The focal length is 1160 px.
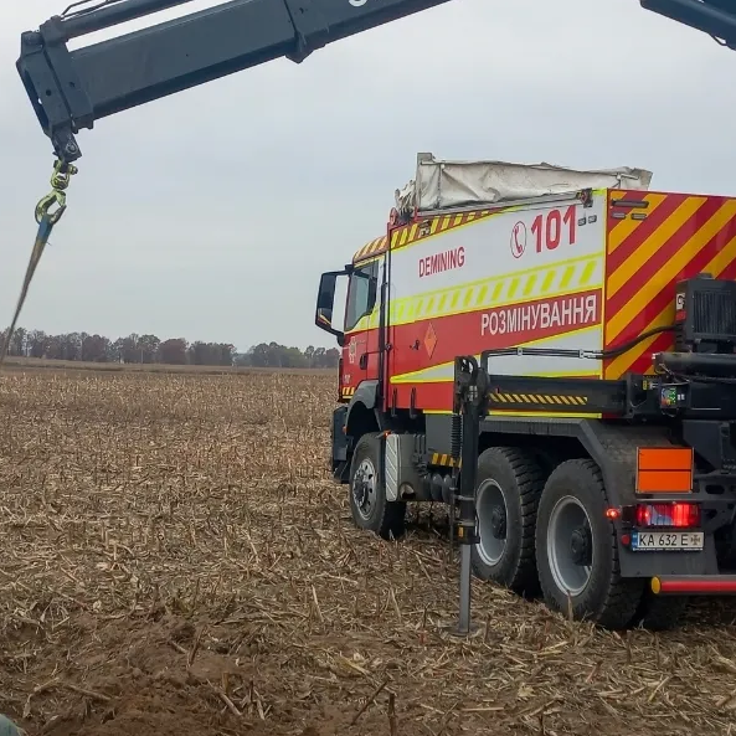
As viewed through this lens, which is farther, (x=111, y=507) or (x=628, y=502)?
(x=111, y=507)

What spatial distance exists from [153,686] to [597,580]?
328 centimetres

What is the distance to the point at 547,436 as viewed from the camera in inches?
339

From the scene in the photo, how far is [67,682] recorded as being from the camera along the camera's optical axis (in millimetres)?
5824

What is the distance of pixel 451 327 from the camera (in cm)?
1038

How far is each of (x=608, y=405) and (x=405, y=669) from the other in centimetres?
245

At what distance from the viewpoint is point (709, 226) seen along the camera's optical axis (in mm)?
8248

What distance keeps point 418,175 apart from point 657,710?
6300 millimetres

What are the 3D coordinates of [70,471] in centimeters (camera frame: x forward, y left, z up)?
(1503, 392, -136)

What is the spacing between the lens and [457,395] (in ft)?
27.1

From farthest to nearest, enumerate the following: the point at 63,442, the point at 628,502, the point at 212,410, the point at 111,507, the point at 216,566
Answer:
the point at 212,410, the point at 63,442, the point at 111,507, the point at 216,566, the point at 628,502

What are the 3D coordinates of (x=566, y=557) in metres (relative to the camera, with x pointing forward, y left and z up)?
(8.24, -1.38, -1.33)

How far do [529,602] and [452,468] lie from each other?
1548 mm

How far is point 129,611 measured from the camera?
7364 mm

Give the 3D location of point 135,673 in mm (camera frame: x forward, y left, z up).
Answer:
(5852, 1190, -1569)

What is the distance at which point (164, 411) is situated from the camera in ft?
98.0

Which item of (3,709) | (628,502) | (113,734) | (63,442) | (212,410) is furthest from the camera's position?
(212,410)

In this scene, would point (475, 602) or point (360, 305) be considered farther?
point (360, 305)

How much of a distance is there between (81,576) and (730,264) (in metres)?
5.14

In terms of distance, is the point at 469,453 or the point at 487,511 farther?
the point at 487,511

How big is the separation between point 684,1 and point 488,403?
10.4ft

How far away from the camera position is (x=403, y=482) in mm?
11146

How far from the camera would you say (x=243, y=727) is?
5.09 m
